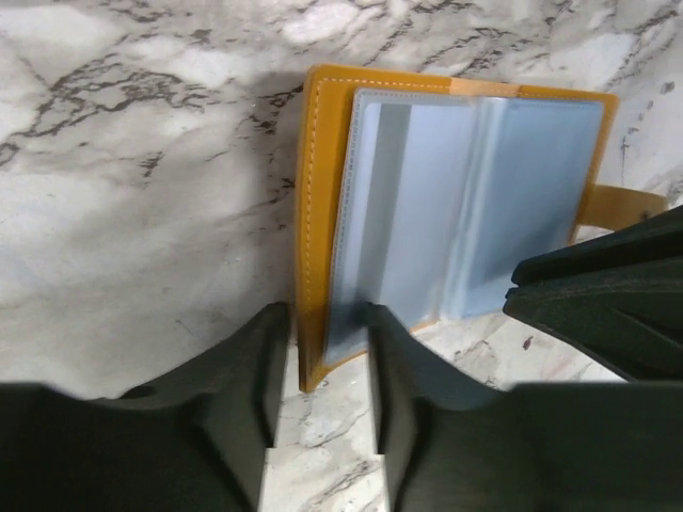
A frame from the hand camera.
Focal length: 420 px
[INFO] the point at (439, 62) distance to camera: 145 millimeters
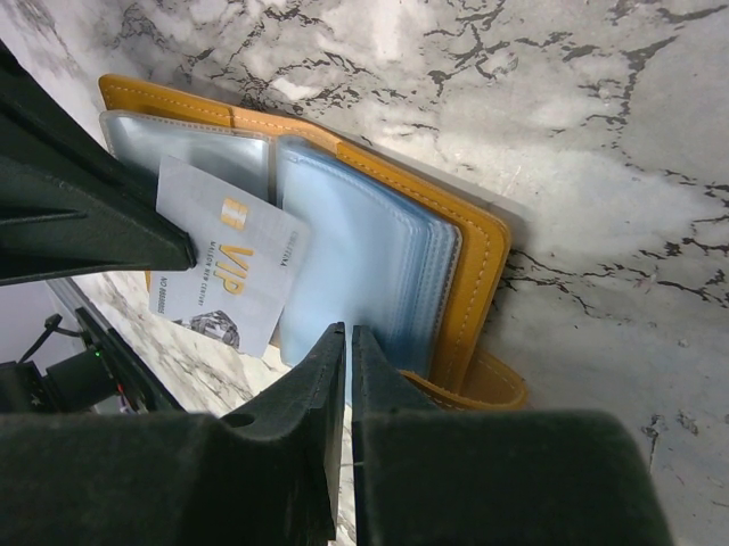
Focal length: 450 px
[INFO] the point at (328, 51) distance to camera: 123 millimeters
